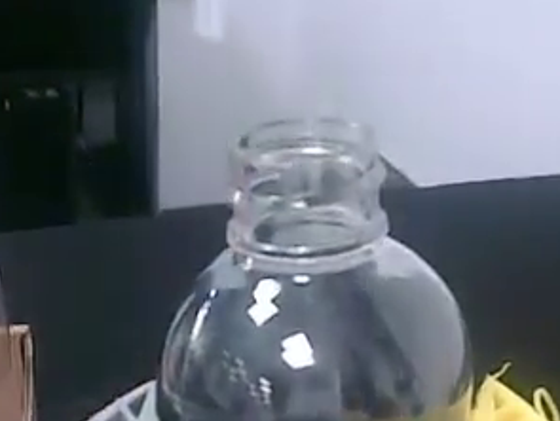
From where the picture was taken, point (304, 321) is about 0.107 meters away.
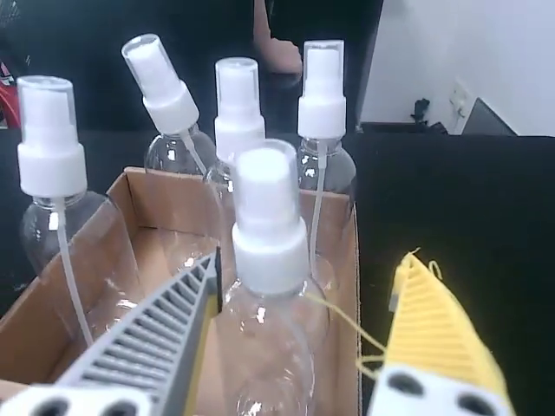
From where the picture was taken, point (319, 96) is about 0.173 meters away.
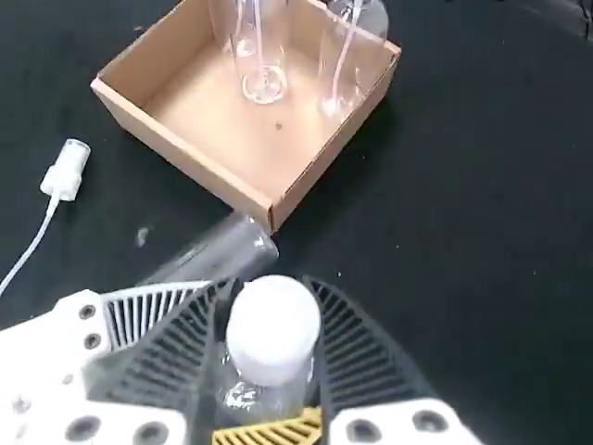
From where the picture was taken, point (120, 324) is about 0.139 meters away.
